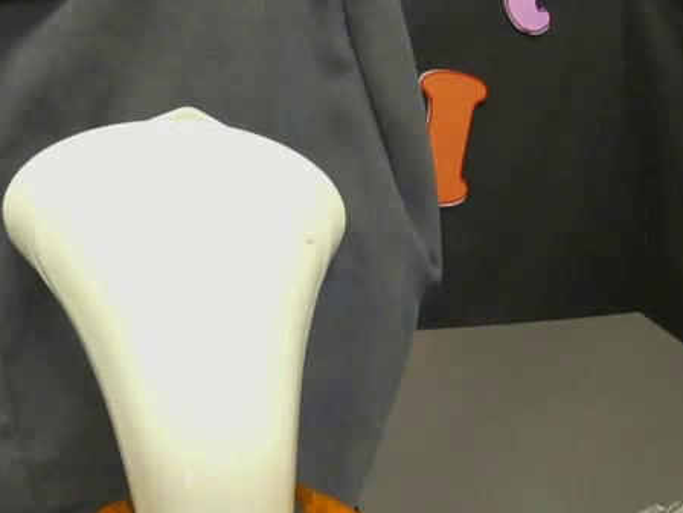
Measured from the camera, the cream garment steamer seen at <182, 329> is 0.10 m away.
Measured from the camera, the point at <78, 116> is 0.15 m away.
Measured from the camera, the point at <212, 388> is 0.10 m away.
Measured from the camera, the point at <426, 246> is 0.23 m away.
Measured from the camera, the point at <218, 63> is 0.18 m away.
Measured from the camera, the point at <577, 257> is 1.38 m away.
